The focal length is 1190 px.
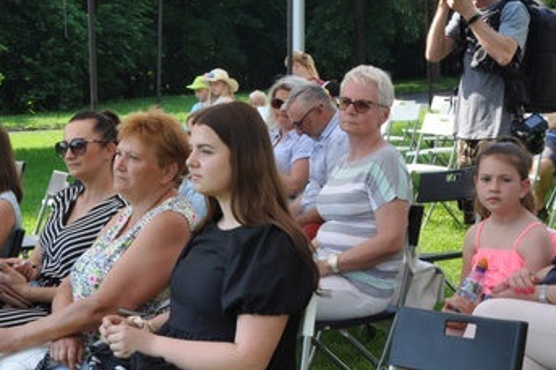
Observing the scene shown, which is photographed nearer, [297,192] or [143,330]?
[143,330]

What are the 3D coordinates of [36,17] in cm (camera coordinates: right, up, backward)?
(-735, 511, -3635)

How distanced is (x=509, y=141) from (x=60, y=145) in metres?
1.80

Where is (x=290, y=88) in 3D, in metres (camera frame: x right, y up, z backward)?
(0.07, 0.55, -6.83)

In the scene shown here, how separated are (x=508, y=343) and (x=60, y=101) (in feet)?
111

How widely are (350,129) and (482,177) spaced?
0.83 meters

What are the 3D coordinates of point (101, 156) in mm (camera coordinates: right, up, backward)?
(-714, 115, -4840)

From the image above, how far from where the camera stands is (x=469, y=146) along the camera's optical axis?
6.81 metres

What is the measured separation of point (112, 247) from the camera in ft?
13.6

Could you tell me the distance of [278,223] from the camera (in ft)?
11.3

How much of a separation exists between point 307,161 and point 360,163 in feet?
4.47

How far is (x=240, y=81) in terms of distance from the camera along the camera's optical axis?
43.4m

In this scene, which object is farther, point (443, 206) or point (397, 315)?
point (443, 206)

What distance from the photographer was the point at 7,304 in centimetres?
461

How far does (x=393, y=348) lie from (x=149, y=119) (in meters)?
1.26

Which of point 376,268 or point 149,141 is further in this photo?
point 376,268

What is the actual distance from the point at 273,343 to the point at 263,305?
0.12 m

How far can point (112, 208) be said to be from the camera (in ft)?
15.5

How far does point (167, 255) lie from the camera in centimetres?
391

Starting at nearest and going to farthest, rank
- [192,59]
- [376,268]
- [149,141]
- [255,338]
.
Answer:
[255,338], [149,141], [376,268], [192,59]

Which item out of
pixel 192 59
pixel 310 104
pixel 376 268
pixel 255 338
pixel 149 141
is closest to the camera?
pixel 255 338

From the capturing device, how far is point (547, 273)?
162 inches

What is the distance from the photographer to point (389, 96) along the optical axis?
5.21m
